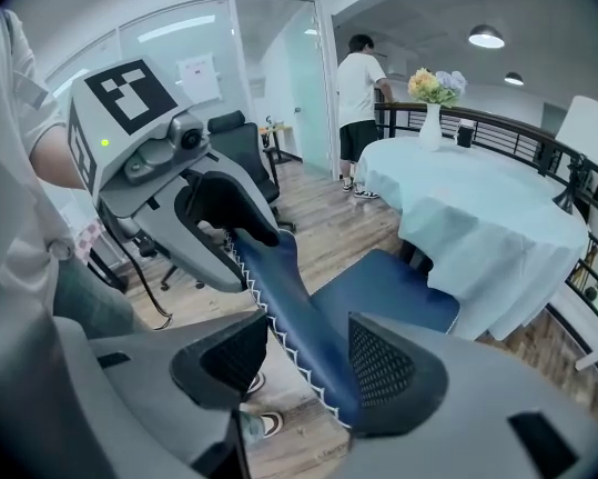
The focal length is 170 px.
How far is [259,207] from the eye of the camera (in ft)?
0.525

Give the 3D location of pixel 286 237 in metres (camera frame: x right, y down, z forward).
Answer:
(-0.014, -0.002, 0.188)

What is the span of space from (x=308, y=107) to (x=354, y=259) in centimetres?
217.0

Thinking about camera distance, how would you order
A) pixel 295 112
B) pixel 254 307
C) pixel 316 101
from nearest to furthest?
pixel 254 307, pixel 316 101, pixel 295 112

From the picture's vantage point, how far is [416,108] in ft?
3.056

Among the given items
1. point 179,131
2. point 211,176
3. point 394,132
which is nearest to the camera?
point 179,131

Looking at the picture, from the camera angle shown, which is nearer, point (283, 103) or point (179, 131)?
point (179, 131)

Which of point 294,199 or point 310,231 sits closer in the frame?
point 310,231

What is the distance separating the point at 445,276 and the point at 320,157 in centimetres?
239.0

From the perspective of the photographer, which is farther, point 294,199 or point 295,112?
point 295,112

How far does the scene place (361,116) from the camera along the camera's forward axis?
3.797 ft

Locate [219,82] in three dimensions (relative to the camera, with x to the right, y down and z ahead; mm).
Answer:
(-763, -1418, 1102)

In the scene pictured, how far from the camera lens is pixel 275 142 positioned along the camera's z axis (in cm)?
339.6

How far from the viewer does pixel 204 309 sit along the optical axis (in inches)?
40.23

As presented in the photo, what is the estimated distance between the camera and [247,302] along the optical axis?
1.023 meters

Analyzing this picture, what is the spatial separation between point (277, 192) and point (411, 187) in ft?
3.141

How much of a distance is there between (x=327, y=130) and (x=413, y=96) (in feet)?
5.378

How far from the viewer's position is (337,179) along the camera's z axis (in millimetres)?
2244

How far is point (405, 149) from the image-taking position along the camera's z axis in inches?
22.43

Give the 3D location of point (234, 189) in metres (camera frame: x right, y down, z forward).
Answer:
(-0.062, -0.047, 0.152)

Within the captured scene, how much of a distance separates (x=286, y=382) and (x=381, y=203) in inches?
67.06

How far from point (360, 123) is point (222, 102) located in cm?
128.5

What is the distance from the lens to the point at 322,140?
81.73 inches
